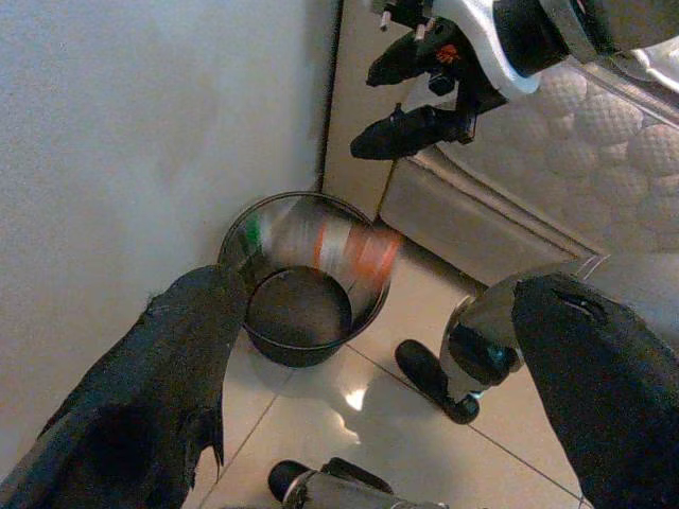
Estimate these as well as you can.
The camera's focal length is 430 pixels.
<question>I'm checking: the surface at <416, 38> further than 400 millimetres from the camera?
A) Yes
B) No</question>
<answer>B)</answer>
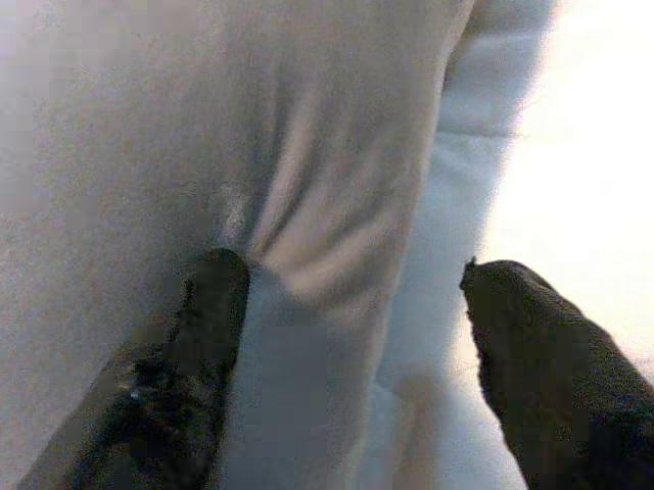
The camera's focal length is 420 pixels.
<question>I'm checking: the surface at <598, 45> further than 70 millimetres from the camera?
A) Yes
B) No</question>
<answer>A)</answer>
